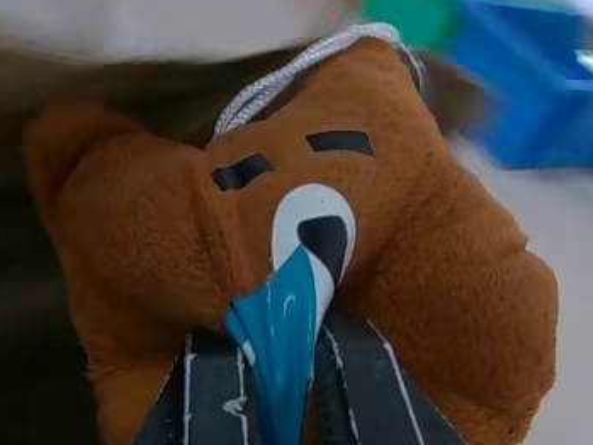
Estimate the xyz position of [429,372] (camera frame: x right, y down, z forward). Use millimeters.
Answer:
(20, 23, 105)

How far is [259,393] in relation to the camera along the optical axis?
0.078m

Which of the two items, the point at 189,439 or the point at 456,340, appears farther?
the point at 456,340

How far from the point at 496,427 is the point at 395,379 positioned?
0.113 ft

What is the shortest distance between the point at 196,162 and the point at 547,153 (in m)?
0.433

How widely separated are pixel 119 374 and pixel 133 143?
40 millimetres

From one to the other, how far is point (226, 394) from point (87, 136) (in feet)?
0.213

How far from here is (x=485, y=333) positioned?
0.332ft

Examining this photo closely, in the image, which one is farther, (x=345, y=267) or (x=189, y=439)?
(x=345, y=267)

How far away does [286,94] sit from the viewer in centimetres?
12.8

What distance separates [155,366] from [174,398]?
0.025m

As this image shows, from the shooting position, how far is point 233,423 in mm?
69

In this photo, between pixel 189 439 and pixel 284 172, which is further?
pixel 284 172

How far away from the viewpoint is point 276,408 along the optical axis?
0.256ft

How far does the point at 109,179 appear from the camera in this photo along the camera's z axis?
10.6 cm

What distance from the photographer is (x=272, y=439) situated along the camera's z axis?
77mm

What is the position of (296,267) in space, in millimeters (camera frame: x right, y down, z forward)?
(0, 6, 89)

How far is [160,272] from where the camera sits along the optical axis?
3.61 inches

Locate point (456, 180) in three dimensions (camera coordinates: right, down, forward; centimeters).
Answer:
(2.6, -0.7, 11.5)

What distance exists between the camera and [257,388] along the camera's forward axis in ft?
0.256

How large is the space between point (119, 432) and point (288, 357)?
32mm
